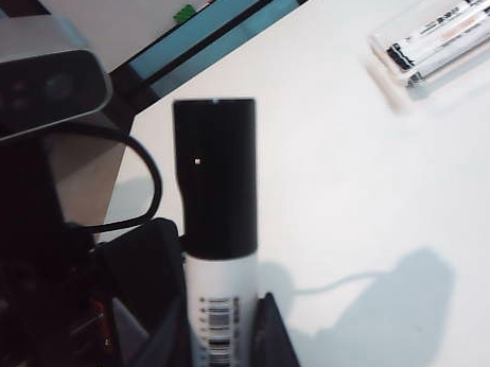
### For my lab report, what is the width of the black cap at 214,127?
For the black cap at 214,127, the width is 1.5 cm.

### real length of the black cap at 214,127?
Judging from the image, the black cap at 214,127 is about 3.0 cm long.

